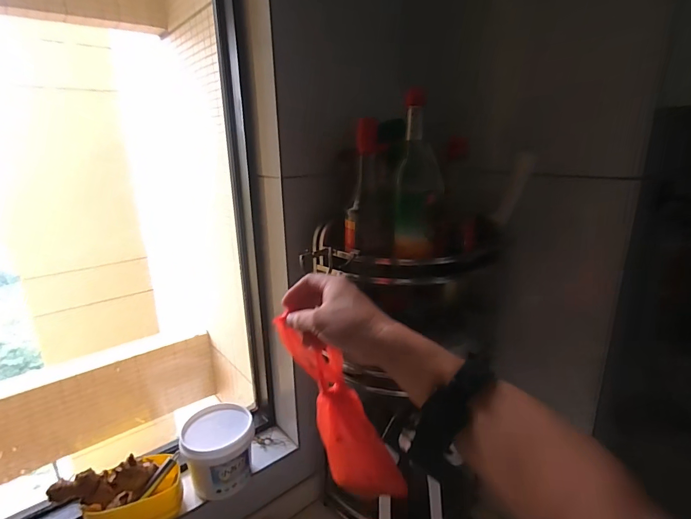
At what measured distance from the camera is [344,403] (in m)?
0.48

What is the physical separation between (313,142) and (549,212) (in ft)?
1.71

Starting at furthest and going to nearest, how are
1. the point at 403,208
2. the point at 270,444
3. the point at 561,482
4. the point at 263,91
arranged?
the point at 270,444 > the point at 263,91 > the point at 403,208 > the point at 561,482

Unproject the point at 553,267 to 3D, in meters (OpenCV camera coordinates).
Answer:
(0.440, 0.018, 0.821)

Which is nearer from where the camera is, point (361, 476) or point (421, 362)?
point (421, 362)

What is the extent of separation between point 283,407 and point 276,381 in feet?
0.19

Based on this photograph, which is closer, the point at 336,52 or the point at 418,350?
the point at 418,350

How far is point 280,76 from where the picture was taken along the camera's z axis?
61.9 cm

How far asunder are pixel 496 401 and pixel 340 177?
19.25 inches

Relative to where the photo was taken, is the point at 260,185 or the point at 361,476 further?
the point at 260,185

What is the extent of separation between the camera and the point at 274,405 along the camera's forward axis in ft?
2.84

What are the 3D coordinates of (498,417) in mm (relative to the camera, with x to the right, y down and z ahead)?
(119, 122, 301)

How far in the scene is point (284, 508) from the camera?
2.680ft

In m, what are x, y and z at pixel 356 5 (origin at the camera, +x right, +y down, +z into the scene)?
(0.018, -0.419, 0.641)

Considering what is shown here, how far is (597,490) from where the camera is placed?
0.855 ft

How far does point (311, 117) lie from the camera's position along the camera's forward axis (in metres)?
0.66

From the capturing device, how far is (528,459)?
279 millimetres

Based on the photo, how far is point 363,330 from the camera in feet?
1.22

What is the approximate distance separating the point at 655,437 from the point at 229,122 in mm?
995

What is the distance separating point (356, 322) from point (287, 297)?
11.7cm

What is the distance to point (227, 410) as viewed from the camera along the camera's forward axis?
29.21 inches

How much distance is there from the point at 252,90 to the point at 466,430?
632 millimetres

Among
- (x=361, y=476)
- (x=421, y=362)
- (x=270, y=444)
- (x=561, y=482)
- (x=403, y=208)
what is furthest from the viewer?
(x=270, y=444)
